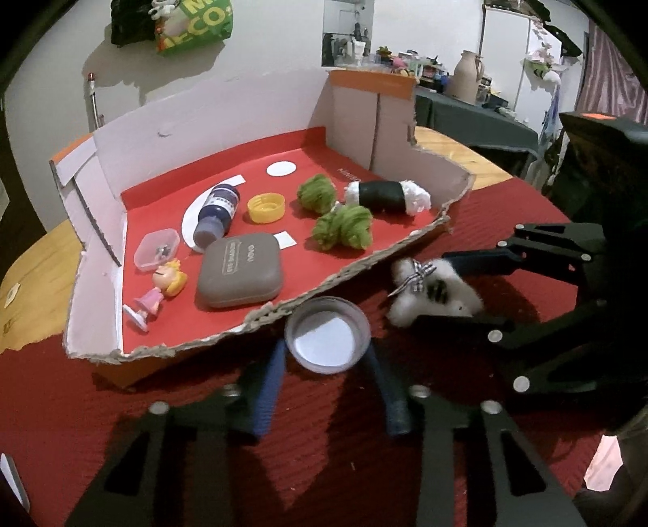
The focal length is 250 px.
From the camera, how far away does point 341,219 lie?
15.1 centimetres

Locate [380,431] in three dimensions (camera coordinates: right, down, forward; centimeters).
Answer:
(2.6, 7.0, 10.0)

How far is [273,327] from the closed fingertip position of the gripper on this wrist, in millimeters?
30

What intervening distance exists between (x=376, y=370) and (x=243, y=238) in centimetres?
10.6

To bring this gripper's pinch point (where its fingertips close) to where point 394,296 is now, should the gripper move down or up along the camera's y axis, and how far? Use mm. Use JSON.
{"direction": "up", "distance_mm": 25}

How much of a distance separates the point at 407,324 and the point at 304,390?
0.210 ft

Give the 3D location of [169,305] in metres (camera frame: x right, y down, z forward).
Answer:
(-0.096, 0.015, 0.132)

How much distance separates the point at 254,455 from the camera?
0.090 metres

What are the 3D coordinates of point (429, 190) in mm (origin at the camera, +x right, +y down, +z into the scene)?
(94, -81, 199)

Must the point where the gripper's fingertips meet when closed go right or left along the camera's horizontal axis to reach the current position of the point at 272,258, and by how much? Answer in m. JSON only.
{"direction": "left", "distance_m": 0.029}

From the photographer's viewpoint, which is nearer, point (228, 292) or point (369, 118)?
point (228, 292)

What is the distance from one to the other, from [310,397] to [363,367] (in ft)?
0.101

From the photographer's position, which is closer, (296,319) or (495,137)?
(296,319)

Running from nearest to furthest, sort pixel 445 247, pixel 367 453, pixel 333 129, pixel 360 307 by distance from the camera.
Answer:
pixel 367 453 → pixel 360 307 → pixel 445 247 → pixel 333 129

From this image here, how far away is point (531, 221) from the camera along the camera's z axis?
0.225m

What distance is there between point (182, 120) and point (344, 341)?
0.836 feet

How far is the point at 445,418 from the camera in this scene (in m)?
0.061

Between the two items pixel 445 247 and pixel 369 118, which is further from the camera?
pixel 369 118

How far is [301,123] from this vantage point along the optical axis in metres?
0.256

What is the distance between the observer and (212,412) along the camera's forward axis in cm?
6.5

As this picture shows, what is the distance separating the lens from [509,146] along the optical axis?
0.941 meters

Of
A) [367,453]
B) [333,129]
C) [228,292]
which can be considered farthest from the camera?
[333,129]

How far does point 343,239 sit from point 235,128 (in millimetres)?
191

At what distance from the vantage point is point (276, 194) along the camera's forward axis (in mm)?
196

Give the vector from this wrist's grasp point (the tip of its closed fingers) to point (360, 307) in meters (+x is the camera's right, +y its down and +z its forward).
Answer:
(0.021, -0.020, 0.013)

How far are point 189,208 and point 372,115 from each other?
205mm

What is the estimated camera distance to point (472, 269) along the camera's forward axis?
0.481ft
